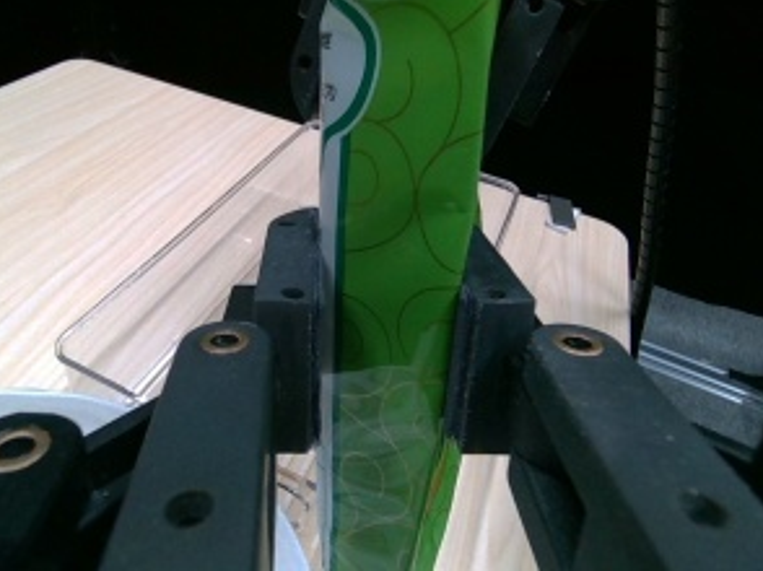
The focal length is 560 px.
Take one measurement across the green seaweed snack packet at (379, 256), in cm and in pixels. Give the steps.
Physical size ≈ 2.1 cm
Endpoints: (322, 256), (462, 258)
Apparent size = √((462 - 322)² + (258 - 256)²) = 140 px
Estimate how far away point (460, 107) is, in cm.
7.4
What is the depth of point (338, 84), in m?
0.07
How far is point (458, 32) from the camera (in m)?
0.07
